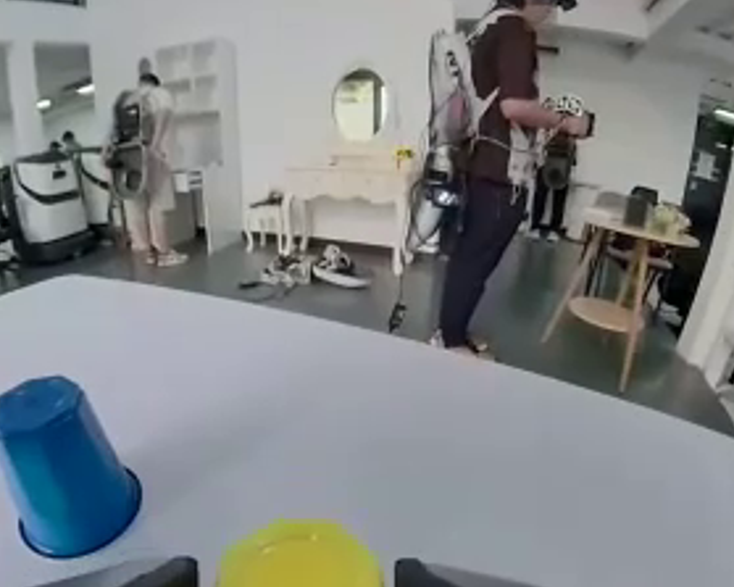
**Give the pixel coordinates of the blue cup. If something is missing from the image, reply null.**
61,469

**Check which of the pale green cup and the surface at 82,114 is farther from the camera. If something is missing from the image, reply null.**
null

